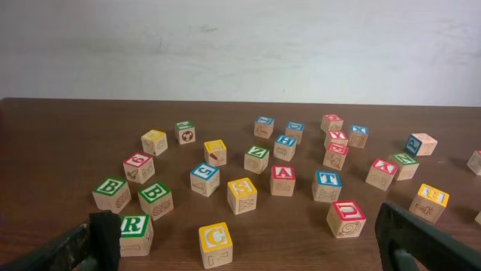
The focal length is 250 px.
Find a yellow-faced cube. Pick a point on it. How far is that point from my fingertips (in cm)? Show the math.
Where the fingertips would meet: at (238, 222), depth ~ 9.5 cm
Yellow-faced cube: at (241, 189), depth ~ 30.9 cm
Ahead = object depth - fingertip depth = 30.9 - 9.5 = 21.4 cm
Right of the fingertips ~ 0.2 cm
Down from the fingertips ~ 3.4 cm
Distance = sqrt(ahead**2 + right**2 + down**2) = sqrt(21.4**2 + 0.2**2 + 3.4**2) = 21.7 cm
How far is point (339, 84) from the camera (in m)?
0.610
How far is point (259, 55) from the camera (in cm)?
56.5
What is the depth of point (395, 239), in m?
0.075
